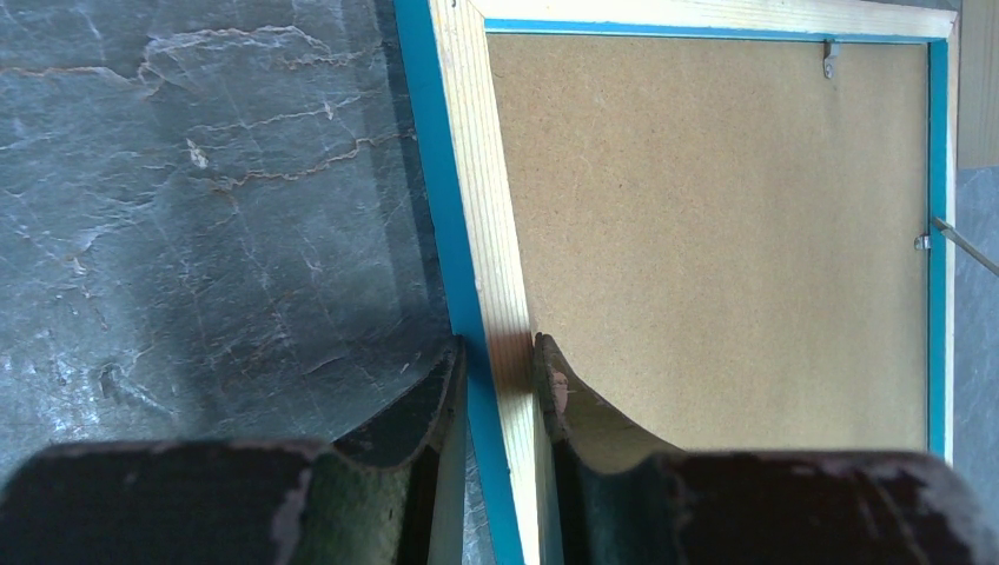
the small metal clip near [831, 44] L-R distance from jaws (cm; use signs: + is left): -15.2
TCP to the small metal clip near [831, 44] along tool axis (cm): 15.1
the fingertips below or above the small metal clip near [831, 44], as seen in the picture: below
